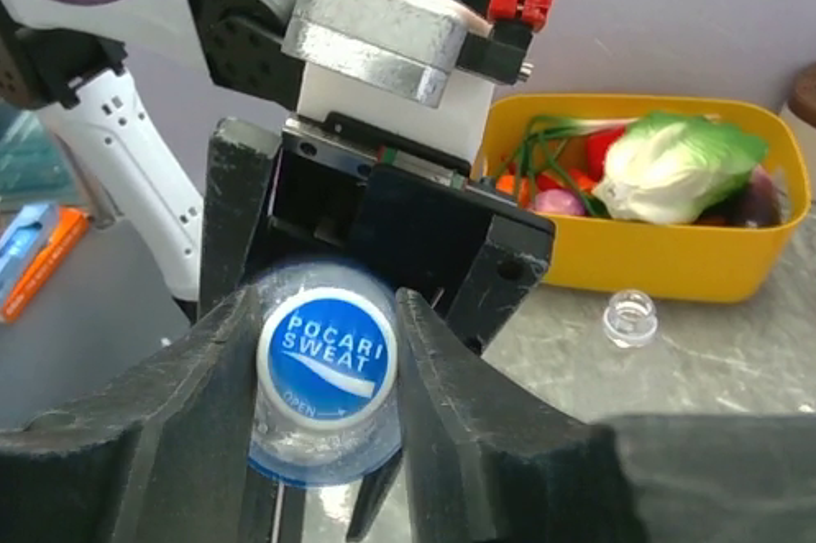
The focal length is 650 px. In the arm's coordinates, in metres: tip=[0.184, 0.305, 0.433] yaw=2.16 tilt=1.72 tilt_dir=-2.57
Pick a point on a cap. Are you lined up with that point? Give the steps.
Cap: pixel (324, 346)
Spot straight below the gripper: (326, 304)
Offset right in the image ≈ 0.001 m
Offset up in the image ≈ -0.016 m
Image right, in the arm's axes = (cos(yaw), sin(yaw)) = (cos(2.16), sin(2.16)) = (-0.556, 0.831)
Image up, in the arm's axes = (-sin(yaw), cos(yaw)) = (-0.831, -0.556)
Move = offset right · image right + offset up · image up = 0.001 · (-0.556, 0.831) + (-0.016) · (-0.831, -0.556) = (0.013, 0.010) m
Target = tip + move = (0.184, 0.305) + (0.013, 0.010) = (0.197, 0.315) m
Length of the move = √(0.013² + 0.010²) = 0.016 m
Lined up (within 0.02 m)? 0.016 < 0.02, so yes
